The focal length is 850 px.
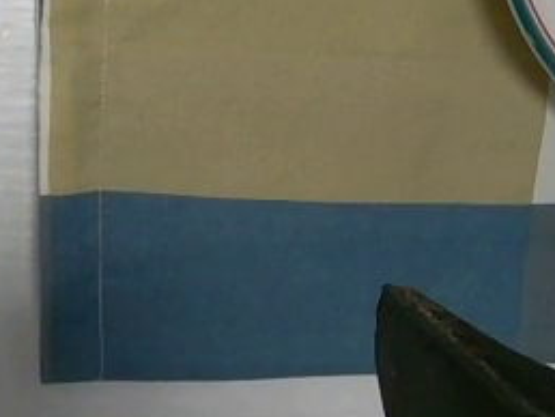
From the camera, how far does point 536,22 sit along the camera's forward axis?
30.1 cm

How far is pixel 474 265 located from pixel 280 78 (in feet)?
0.344

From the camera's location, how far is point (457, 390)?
11.0 cm

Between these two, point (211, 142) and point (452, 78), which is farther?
point (452, 78)

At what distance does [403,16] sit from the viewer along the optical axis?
29.9cm

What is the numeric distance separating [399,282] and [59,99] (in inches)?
5.52

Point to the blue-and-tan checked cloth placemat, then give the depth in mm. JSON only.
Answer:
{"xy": [250, 7], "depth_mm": 281}

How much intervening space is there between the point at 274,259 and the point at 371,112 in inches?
2.41

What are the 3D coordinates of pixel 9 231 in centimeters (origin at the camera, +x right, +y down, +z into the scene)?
(-8.8, 0.7, 27.0)

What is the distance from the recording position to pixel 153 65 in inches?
10.77

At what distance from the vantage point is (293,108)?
29.2 cm

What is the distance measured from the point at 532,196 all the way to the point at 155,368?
15.4cm

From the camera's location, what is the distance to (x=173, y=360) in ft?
0.971

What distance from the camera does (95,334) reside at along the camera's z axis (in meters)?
0.285

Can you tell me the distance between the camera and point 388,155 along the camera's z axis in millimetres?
307

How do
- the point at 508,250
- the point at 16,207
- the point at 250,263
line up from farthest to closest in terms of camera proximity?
the point at 508,250, the point at 250,263, the point at 16,207

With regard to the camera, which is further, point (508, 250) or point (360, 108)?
point (508, 250)

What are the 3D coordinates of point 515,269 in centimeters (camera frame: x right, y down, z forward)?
(8.9, 2.3, 33.4)
